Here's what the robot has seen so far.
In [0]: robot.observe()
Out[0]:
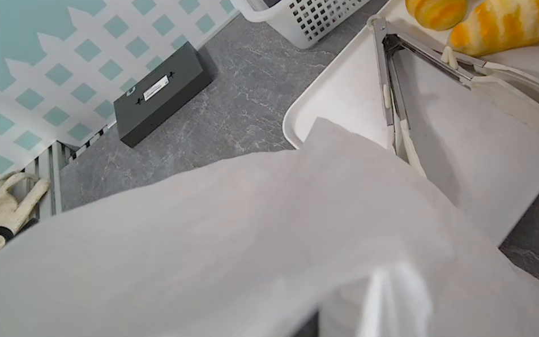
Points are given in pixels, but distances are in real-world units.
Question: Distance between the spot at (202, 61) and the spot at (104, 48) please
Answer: 18.4cm

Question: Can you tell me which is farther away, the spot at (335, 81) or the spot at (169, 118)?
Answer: the spot at (169, 118)

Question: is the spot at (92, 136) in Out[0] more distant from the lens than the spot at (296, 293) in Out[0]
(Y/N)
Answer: Y

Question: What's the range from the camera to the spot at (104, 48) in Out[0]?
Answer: 68.3cm

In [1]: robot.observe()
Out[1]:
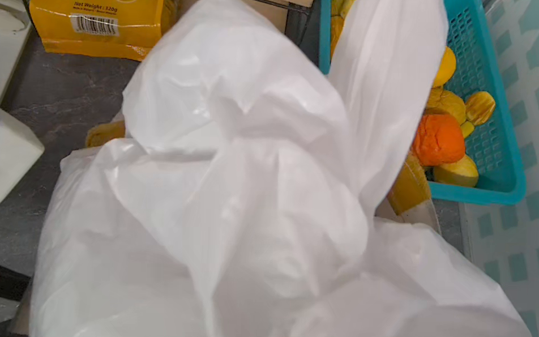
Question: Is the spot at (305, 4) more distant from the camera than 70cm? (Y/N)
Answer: N

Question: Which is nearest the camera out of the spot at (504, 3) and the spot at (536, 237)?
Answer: the spot at (536, 237)

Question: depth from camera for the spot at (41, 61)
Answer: 47.1cm

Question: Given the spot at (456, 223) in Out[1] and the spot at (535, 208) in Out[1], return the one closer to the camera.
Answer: the spot at (535, 208) in Out[1]

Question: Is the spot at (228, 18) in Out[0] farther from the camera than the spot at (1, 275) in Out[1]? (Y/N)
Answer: Y

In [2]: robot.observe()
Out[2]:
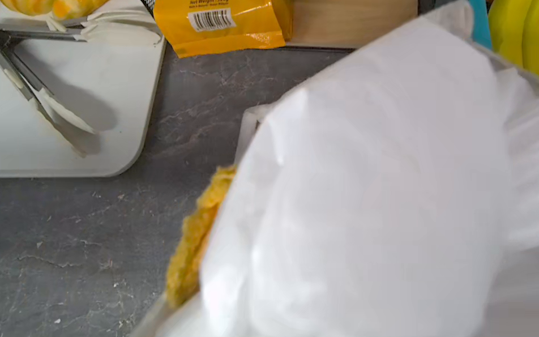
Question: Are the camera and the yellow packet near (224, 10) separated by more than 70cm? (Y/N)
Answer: N

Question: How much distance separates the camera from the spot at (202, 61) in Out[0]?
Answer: 63.6cm

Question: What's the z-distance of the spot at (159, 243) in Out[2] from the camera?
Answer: 40.7cm

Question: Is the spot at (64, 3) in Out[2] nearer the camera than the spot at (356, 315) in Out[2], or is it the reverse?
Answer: the spot at (356, 315) in Out[2]

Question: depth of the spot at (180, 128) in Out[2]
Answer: 43.6cm

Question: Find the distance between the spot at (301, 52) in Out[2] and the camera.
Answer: 42.7cm

